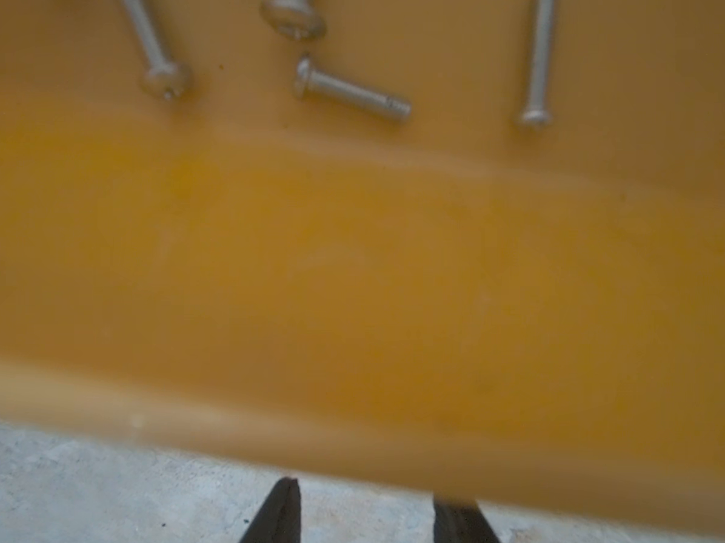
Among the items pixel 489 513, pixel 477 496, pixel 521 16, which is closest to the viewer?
pixel 477 496

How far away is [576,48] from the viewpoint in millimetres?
75

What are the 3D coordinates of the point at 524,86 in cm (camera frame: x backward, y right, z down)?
(-7.8, 3.1, -3.3)

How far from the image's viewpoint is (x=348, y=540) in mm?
123

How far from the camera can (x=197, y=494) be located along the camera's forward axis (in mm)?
122

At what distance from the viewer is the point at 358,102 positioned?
0.261 feet

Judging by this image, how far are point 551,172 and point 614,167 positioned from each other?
0.012 m

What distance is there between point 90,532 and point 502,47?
0.170m

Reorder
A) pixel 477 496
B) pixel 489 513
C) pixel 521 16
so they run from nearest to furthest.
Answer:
pixel 477 496, pixel 521 16, pixel 489 513

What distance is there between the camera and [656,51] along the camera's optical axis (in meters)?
0.074

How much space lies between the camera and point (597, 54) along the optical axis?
7.5 cm

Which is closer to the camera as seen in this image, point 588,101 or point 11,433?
point 588,101

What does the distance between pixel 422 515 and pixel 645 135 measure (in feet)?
0.345

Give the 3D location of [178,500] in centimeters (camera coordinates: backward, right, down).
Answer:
(-12.4, -5.5, 6.3)

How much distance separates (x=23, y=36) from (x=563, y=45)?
10.6cm

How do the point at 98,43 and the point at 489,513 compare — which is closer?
the point at 98,43

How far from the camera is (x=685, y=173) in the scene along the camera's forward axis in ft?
0.263

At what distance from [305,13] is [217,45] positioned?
2.0cm

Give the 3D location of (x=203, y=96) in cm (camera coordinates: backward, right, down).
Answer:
(-8.3, -3.2, -3.3)

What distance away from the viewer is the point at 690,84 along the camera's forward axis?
2.97 inches

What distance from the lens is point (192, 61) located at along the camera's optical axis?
0.265 ft

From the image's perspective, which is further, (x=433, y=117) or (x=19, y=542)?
(x=19, y=542)
